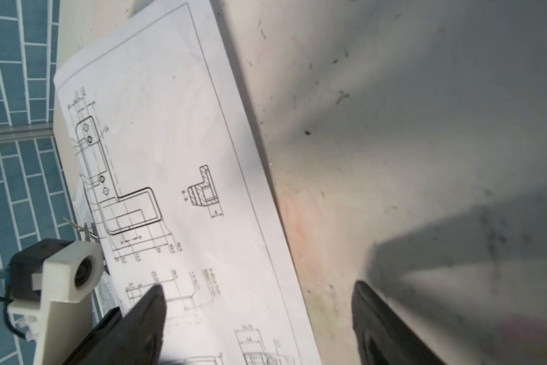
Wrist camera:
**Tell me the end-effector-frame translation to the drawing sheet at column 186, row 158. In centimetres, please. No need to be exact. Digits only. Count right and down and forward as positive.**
[-4, -2, 6]

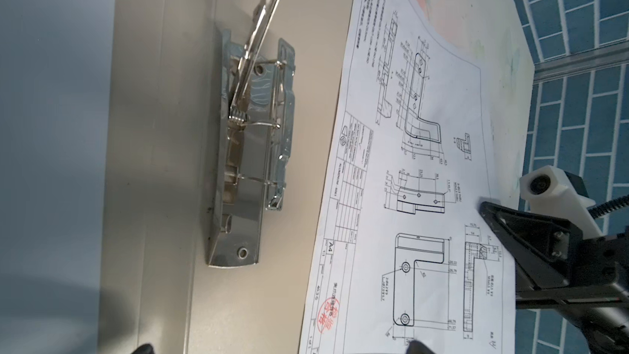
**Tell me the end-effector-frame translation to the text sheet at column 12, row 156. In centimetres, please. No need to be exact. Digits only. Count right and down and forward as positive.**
[-8, -6, 2]

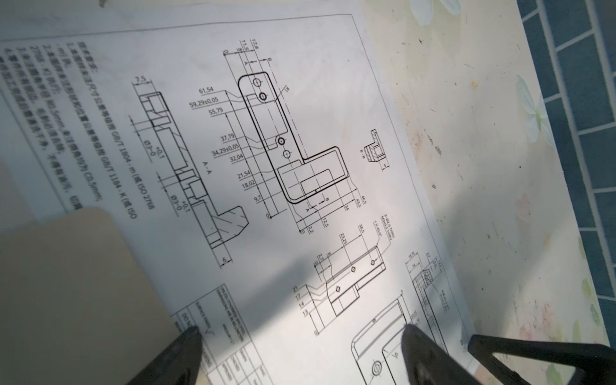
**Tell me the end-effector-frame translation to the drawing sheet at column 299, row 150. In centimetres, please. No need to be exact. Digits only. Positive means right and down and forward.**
[0, -6, 7]

